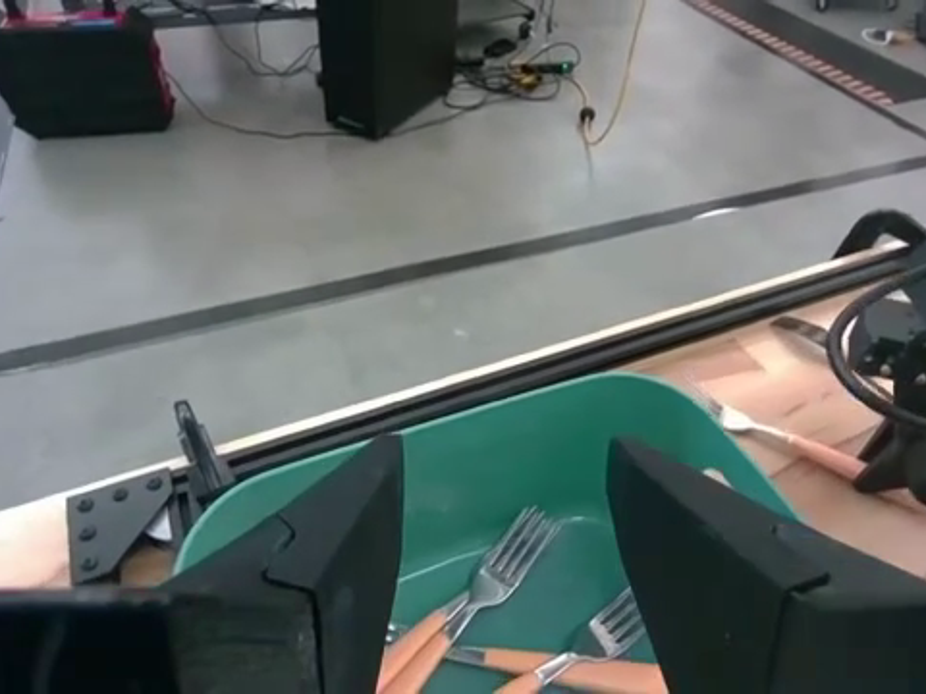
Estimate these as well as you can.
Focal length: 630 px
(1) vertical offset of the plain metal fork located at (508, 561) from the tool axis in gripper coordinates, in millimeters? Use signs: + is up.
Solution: -198
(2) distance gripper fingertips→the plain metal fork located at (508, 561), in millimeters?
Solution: 299
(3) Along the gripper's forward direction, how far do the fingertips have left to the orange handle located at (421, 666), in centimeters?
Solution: 16.4
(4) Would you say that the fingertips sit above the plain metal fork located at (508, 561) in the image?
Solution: yes
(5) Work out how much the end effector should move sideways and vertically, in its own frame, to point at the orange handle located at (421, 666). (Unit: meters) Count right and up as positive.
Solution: (-0.027, -0.221)
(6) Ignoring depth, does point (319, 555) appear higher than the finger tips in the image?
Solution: no
